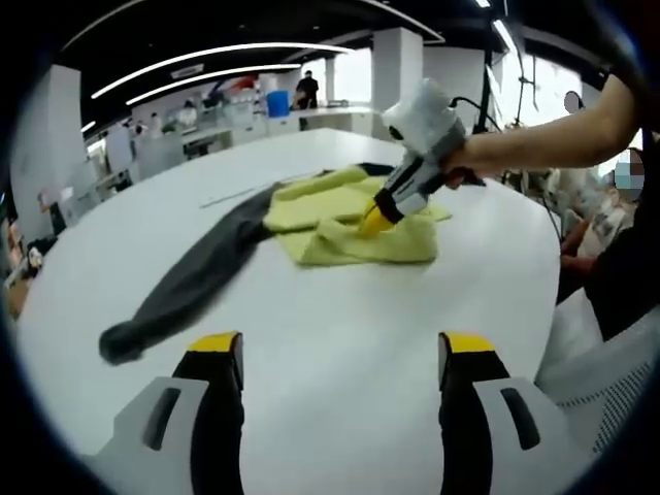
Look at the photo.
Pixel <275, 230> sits 30.4 cm from the camera.
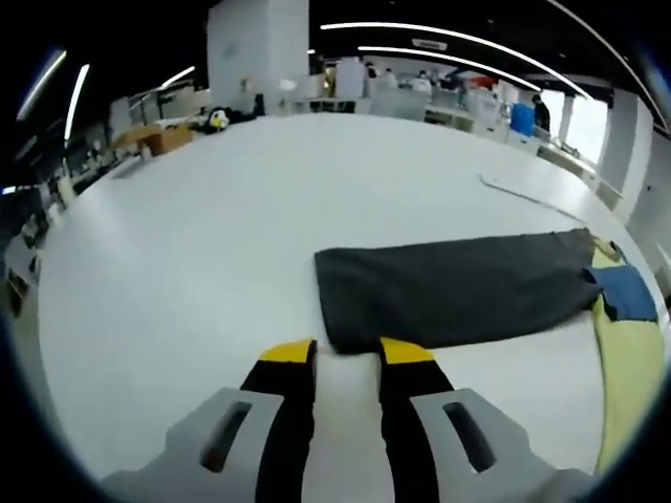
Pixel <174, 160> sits 47.6 cm from the camera.
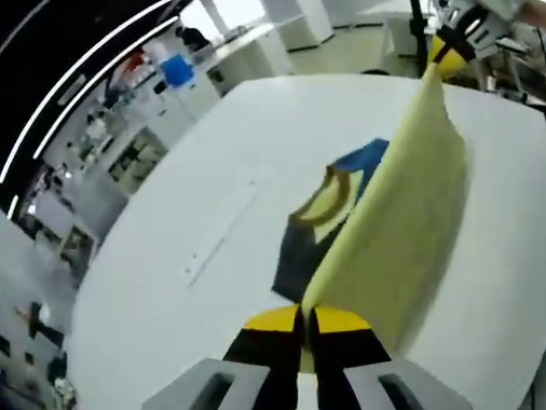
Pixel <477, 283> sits 18.8 cm from the camera.
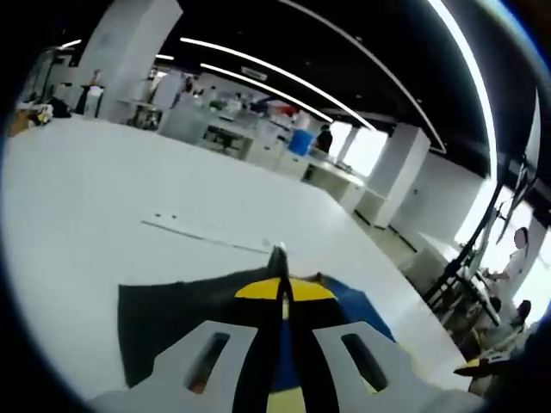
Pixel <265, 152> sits 218.2 cm from the camera.
